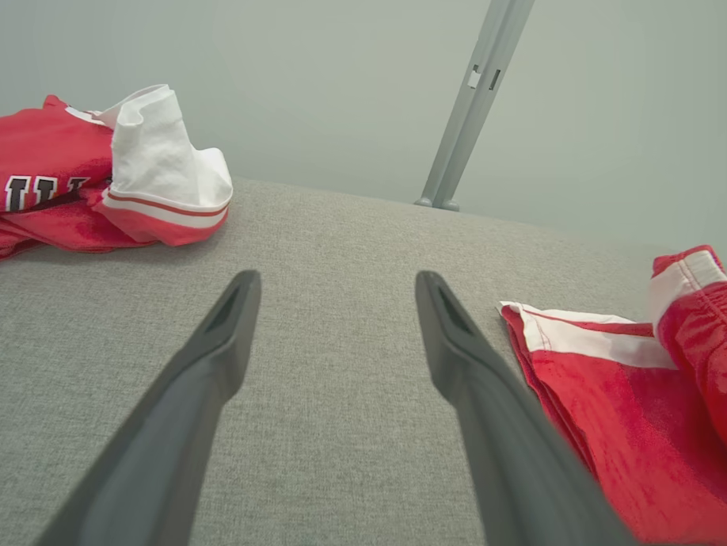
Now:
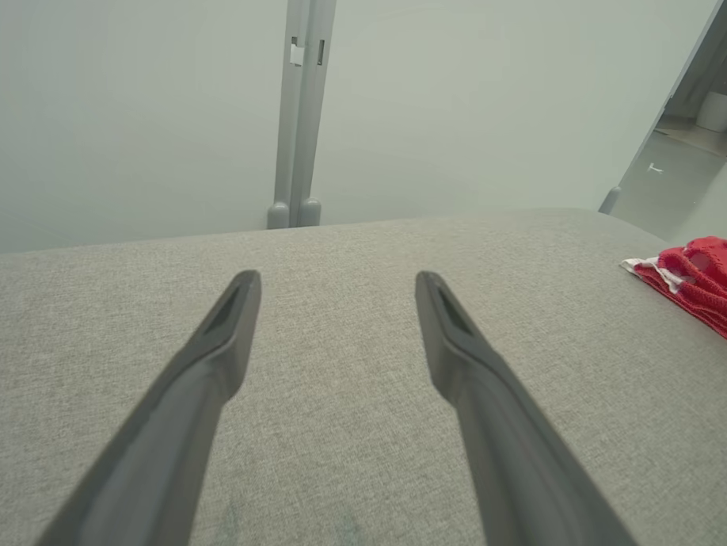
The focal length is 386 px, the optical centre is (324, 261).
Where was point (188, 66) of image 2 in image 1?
[387, 76]
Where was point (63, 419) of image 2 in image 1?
[322, 261]
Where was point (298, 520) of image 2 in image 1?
hidden
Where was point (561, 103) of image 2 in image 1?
[725, 161]
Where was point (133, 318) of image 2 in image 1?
[351, 228]
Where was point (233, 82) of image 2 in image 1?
[417, 94]
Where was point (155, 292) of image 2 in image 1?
[362, 218]
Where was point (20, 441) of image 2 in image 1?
[302, 264]
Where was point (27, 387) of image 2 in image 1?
[300, 242]
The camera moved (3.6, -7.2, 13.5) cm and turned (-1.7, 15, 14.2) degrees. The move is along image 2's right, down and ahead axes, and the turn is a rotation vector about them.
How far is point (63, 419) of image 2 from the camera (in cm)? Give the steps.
Match in image 1: (322, 261)
Lens distortion: small
Without the rotation = (322, 261) rotated by (1.7, -15, -14.2) degrees = (218, 263)
Disparity in y = 263 - 419 = -156 px
Pixels from centre = 263 - 261 = 2 px
Depth = (focal length × move down - pixels from centre × move ahead) / disparity = (386 × (-7.2) - 2 × 13.5) / (-156) = (-2779.2 - 27) / (-156) = -2806.2 / (-156) = 18.0 cm
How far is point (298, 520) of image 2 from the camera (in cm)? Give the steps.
Match in image 1: hidden, so can't triangulate
Depth ≈ 15.4 cm
